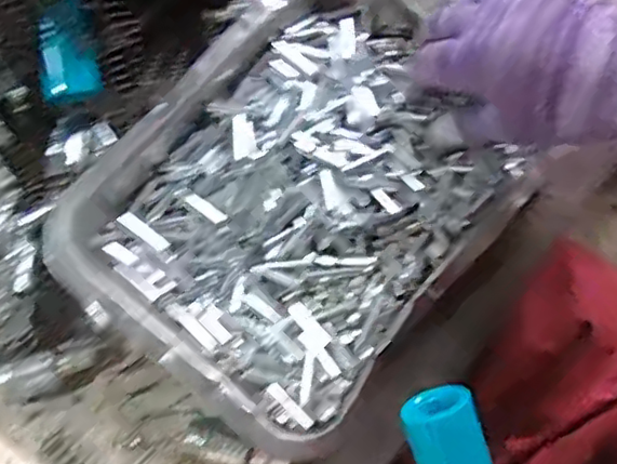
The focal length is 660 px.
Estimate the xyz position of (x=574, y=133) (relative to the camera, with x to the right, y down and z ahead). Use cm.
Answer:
(12.5, -4.6, 30.9)

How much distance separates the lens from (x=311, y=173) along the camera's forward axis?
34.8 cm

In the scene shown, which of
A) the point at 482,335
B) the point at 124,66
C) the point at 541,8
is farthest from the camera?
the point at 482,335

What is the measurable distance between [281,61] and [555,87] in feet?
0.50

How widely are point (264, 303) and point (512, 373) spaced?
0.23m

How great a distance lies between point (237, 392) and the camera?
1.025 ft

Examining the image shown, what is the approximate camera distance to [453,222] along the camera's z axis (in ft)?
1.15

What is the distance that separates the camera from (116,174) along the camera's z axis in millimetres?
344

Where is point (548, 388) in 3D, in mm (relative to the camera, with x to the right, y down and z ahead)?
(171, 112, 466)

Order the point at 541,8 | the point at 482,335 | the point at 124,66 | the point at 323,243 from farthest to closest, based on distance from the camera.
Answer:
the point at 482,335 → the point at 124,66 → the point at 323,243 → the point at 541,8

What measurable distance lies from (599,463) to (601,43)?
221mm

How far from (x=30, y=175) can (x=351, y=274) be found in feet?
0.65

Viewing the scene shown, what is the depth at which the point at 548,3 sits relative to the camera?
1.006 ft

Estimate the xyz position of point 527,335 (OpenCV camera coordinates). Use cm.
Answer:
(15.9, 7.5, 47.3)

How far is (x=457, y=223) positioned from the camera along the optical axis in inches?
13.76

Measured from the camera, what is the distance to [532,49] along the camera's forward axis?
0.30 m

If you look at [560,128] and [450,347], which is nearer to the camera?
[560,128]

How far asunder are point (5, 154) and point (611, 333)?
16.43 inches

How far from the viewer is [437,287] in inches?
13.43

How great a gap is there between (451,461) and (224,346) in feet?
0.41

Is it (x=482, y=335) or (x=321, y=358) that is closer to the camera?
(x=321, y=358)

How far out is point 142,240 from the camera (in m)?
0.34

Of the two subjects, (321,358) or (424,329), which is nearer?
(321,358)
